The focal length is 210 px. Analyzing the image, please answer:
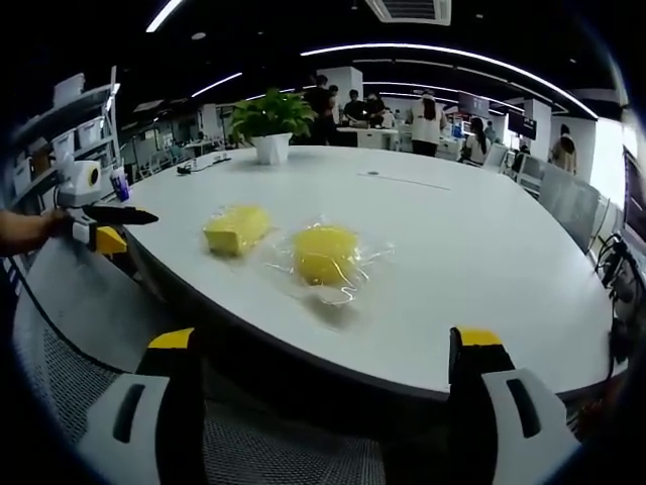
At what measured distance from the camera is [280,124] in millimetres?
751

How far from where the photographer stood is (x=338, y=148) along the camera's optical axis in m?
1.158

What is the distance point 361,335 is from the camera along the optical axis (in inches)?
7.33

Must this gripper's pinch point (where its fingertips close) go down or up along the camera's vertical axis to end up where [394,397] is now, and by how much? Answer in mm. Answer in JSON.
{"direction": "down", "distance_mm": 82}

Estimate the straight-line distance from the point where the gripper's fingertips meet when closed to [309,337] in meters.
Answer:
0.076

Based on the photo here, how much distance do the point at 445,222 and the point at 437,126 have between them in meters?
2.531

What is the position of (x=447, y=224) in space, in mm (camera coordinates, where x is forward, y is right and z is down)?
(361, 237, -27)

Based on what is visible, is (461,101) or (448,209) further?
(461,101)

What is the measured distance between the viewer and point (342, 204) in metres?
0.446

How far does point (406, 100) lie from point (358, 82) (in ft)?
5.191

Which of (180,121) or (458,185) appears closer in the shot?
(458,185)

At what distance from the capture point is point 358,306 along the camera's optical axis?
218mm

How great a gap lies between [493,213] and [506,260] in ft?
0.679

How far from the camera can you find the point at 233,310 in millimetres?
215

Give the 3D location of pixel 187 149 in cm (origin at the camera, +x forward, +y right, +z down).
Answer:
(468.5, -385.0, -251.4)

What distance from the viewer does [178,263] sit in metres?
0.291

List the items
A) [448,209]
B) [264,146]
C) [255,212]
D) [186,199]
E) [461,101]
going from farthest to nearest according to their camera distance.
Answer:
[461,101] → [264,146] → [186,199] → [448,209] → [255,212]

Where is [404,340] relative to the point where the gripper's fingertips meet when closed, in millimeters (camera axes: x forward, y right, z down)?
(50, 65, 42)

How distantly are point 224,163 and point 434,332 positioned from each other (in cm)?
119.2

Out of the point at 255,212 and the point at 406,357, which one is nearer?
the point at 406,357

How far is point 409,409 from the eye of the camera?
0.133 m

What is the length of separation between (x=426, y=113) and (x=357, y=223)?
2.570m

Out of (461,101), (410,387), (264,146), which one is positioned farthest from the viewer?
(461,101)

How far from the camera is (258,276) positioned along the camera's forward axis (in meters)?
0.265

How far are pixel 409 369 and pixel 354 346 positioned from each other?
0.183 feet

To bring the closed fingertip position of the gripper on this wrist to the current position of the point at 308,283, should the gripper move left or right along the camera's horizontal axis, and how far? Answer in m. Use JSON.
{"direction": "left", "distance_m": 0.031}

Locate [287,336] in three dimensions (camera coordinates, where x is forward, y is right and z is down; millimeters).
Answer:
(188, -36, 95)
